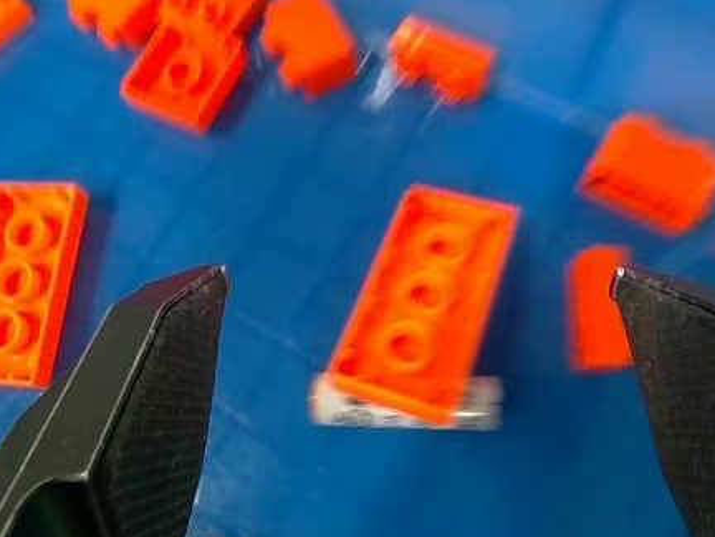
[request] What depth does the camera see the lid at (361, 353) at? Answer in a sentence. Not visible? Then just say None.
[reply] None
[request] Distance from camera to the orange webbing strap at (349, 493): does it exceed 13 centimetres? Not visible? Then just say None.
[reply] None
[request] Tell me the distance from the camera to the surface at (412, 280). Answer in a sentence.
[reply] That's 17.0 centimetres.
